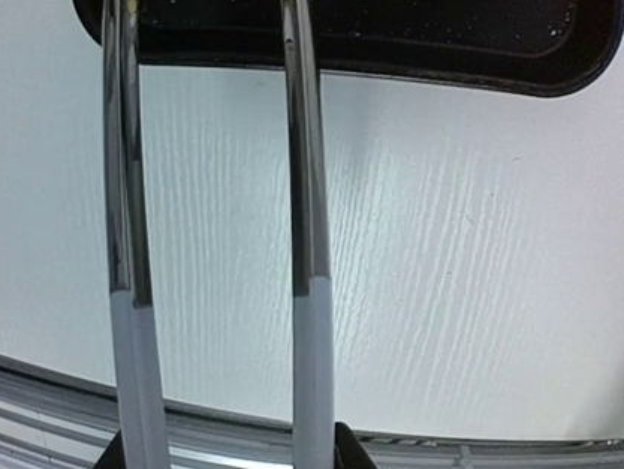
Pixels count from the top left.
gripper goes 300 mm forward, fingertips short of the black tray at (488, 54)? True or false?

False

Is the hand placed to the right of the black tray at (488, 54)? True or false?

False

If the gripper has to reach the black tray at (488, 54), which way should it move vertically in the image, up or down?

Up

